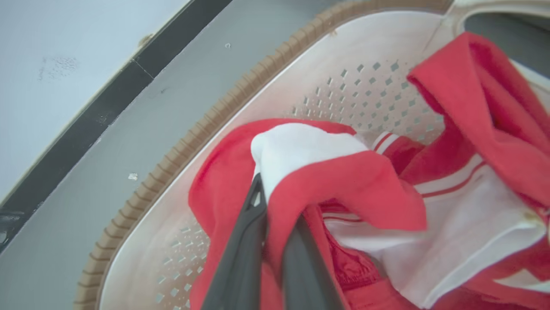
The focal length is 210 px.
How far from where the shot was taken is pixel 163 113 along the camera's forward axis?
348 mm

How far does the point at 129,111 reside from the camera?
0.364 meters

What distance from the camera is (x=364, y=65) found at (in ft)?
0.506

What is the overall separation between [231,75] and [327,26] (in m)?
0.246

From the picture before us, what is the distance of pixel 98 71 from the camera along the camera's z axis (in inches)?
11.76

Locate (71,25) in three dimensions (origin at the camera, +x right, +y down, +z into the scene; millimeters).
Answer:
(-251, -154, 245)

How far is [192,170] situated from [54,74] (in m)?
0.290

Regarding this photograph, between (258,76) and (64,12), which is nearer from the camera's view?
(258,76)

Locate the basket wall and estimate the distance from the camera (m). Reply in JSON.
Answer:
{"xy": [370, 81], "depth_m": 0.165}

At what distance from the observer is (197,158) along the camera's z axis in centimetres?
13.4

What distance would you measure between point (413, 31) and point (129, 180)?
381mm

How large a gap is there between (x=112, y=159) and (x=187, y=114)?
0.474ft

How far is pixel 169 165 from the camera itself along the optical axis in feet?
0.430

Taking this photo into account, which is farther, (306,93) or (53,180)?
(53,180)

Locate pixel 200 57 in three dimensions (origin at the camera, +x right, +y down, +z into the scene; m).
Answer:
(-0.132, -0.165, 0.376)

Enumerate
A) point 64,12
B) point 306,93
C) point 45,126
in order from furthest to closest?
point 45,126, point 64,12, point 306,93

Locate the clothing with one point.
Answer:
(326, 172)

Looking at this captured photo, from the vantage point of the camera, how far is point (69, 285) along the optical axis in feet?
0.917

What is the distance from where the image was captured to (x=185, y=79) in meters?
0.365
